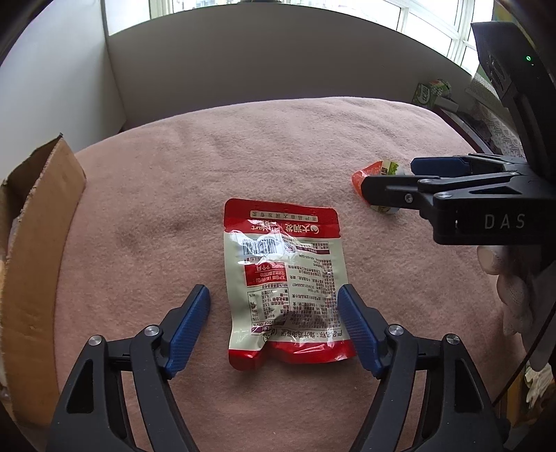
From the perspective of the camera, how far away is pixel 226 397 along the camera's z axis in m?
0.086

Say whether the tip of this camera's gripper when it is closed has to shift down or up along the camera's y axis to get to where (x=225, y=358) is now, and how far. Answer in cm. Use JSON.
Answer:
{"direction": "down", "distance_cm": 3.4}

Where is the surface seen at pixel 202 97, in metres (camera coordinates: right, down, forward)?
(-0.221, -0.413, 0.536)

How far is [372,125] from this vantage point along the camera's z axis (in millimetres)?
223

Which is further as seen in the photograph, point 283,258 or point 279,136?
point 279,136

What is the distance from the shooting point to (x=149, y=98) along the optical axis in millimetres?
484

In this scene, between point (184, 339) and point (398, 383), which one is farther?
point (184, 339)

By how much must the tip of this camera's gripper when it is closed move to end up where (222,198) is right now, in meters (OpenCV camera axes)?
(-0.037, -0.060, 0.022)

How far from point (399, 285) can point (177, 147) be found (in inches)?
8.90

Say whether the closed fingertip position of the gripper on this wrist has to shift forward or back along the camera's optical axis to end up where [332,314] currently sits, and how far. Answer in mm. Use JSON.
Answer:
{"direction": "back", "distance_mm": 23}

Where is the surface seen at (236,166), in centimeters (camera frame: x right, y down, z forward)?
(-3.2, -5.4, 17.1)

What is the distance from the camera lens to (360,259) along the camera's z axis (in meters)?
0.133

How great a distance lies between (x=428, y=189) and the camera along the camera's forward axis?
80mm

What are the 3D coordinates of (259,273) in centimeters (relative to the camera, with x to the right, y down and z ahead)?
(-0.8, 2.2, 11.1)

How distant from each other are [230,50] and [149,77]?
249mm

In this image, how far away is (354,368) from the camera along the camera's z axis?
0.096 meters

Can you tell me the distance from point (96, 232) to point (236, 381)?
0.156 metres

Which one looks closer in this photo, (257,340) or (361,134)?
(257,340)

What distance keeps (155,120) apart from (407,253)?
745 millimetres

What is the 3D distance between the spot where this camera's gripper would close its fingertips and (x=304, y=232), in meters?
0.039

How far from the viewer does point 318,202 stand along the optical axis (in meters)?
0.155

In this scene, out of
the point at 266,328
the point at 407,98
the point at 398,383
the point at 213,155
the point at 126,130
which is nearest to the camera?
the point at 398,383

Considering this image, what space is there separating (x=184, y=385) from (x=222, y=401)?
23 mm

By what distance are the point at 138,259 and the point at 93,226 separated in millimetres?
67

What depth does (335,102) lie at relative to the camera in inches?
9.78

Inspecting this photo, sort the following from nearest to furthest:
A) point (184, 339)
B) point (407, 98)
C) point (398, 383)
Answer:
point (398, 383) < point (184, 339) < point (407, 98)

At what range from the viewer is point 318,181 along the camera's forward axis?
0.165m
